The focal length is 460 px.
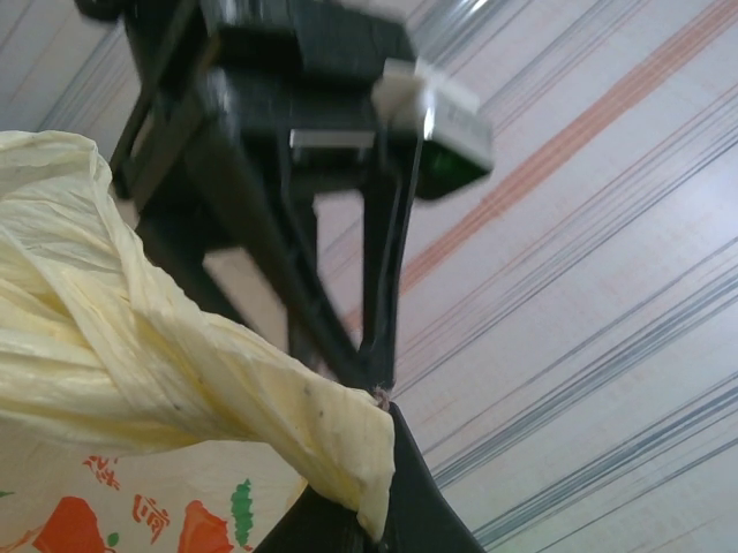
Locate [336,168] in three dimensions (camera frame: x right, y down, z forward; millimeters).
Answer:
(-9, -32, 139)

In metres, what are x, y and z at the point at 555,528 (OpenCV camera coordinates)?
(0.222, 0.299, 0.529)

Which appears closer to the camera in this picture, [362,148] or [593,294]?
[362,148]

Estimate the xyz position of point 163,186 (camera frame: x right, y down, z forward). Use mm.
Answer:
(-56, -24, 125)

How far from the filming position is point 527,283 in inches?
24.20

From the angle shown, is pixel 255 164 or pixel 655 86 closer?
pixel 255 164

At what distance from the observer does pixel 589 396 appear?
0.54 meters

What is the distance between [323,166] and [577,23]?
710 millimetres

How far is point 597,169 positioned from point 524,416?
0.34 metres

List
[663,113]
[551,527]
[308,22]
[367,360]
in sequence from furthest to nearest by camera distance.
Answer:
1. [663,113]
2. [551,527]
3. [367,360]
4. [308,22]

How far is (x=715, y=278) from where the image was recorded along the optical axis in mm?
511

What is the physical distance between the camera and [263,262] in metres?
0.12

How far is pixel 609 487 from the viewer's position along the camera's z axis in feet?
1.68

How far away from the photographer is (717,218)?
523mm

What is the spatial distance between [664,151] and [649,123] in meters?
0.04

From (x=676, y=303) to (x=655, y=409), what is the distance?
0.408 ft

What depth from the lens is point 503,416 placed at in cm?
58.8

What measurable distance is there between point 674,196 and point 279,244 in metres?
0.60

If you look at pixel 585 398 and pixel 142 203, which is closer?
pixel 142 203

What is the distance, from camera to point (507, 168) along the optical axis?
0.67 m

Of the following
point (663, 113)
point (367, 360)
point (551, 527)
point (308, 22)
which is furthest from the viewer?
point (663, 113)

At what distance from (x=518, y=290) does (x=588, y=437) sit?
198 mm

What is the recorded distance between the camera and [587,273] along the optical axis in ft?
1.90
